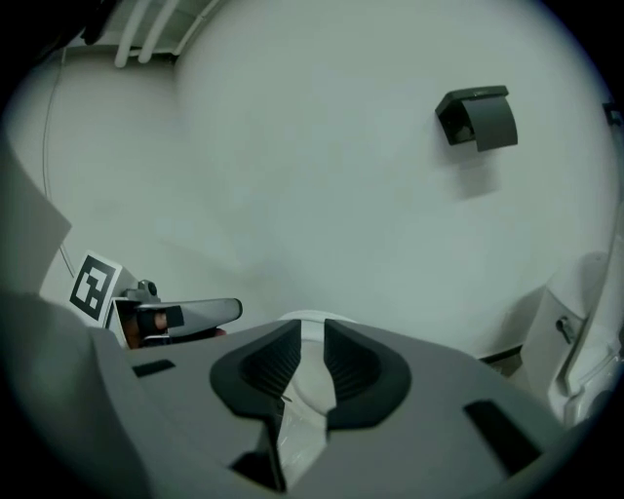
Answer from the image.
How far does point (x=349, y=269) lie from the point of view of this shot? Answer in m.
0.497

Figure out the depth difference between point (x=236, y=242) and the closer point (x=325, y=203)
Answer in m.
0.273

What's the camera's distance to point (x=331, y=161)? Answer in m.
0.382

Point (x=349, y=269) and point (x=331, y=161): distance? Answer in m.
0.350

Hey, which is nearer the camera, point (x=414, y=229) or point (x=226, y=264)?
point (x=414, y=229)

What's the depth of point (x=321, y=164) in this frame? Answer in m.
0.398

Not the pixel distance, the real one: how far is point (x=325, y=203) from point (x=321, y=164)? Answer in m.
0.118

